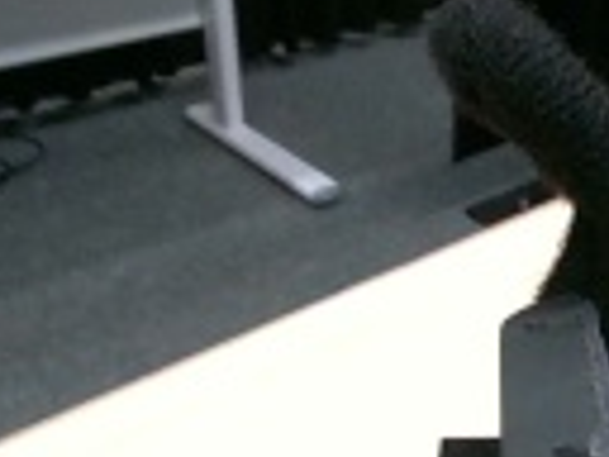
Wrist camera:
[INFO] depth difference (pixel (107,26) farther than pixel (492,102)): 230 cm.
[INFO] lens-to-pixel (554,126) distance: 9 cm.
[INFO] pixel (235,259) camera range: 202 cm.
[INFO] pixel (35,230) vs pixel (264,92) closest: Pixel (35,230).
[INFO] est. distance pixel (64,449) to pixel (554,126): 38 cm.
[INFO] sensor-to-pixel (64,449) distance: 44 cm.
